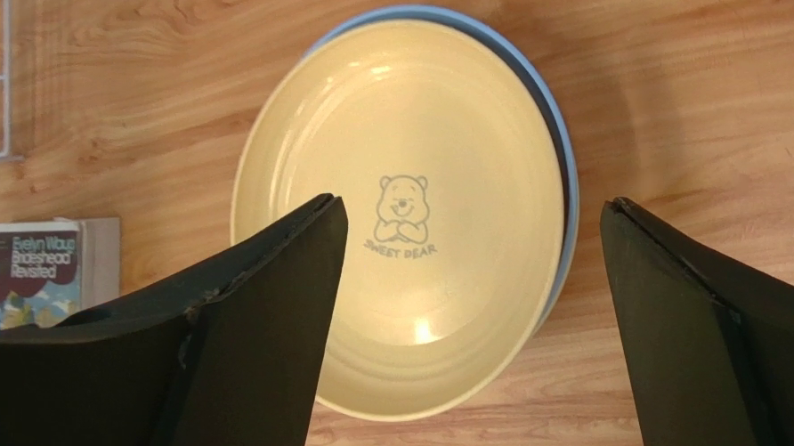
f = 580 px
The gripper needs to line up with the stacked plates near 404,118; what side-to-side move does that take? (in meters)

0.037 m to the left

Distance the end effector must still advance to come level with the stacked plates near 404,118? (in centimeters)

about 13.4 cm

